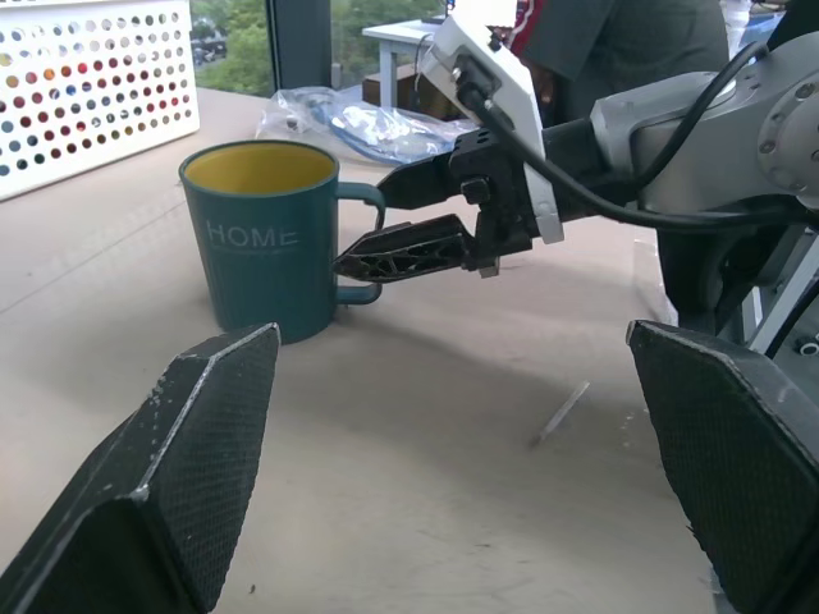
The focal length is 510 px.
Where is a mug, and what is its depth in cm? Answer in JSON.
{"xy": [279, 261], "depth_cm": 25.8}
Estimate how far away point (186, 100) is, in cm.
53.0
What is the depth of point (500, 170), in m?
0.227
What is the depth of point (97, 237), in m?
0.372
